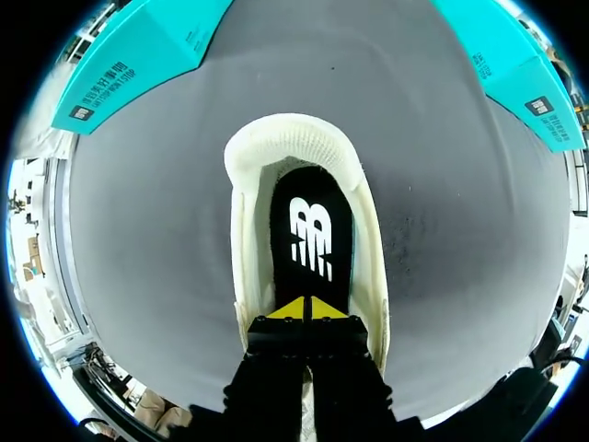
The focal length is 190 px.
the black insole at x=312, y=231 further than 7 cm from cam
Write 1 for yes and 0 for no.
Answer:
1
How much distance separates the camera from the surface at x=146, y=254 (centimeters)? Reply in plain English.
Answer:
The surface at x=146, y=254 lies at roughly 18.1 cm from the camera.
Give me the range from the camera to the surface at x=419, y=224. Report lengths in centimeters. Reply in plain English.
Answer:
From the lens, the surface at x=419, y=224 is about 16.6 cm away.
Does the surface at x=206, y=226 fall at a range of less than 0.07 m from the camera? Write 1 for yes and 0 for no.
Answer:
0
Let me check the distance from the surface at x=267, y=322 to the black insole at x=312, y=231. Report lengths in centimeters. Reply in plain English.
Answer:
distance from the surface at x=267, y=322 to the black insole at x=312, y=231 is roughly 6.7 cm
